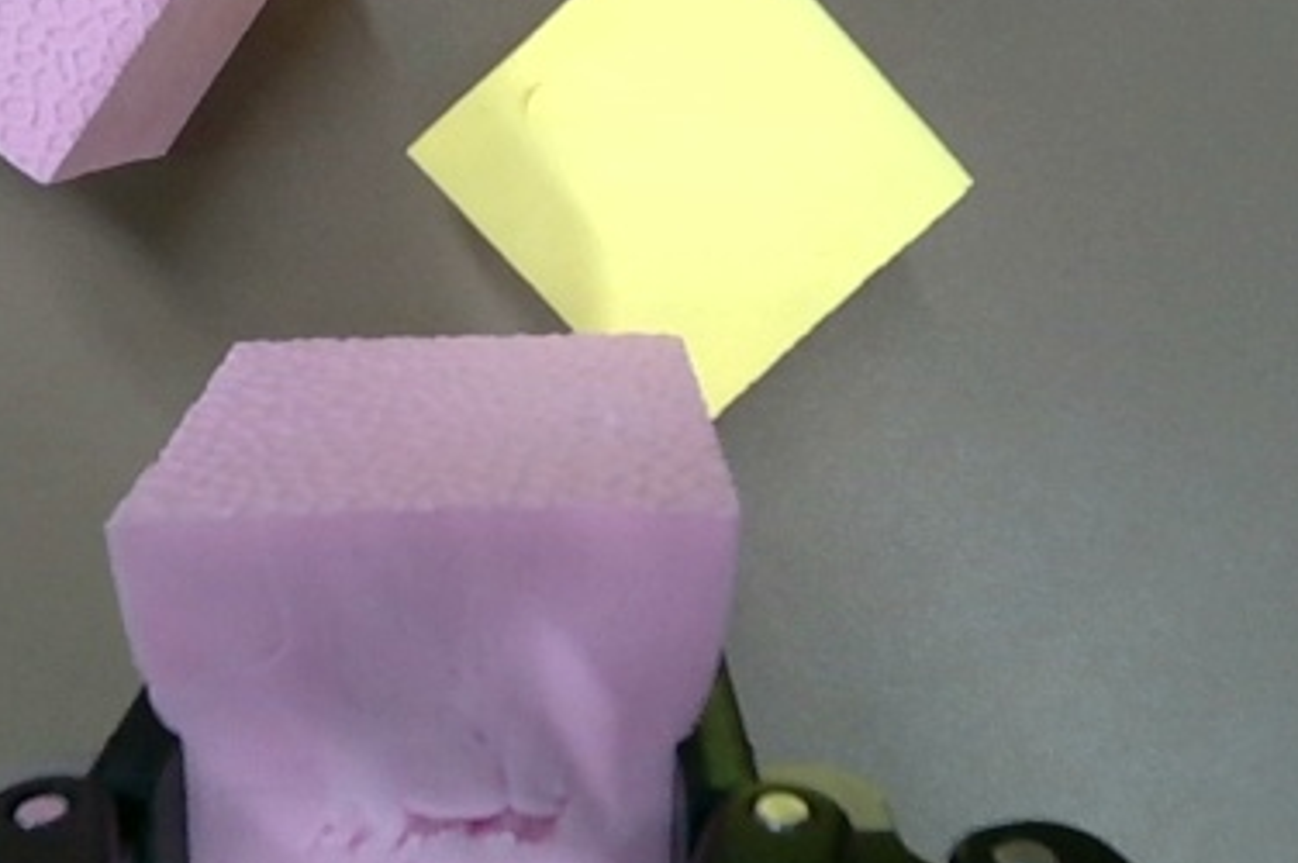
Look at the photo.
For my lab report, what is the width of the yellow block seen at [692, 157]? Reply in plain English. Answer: About 0.059 metres.
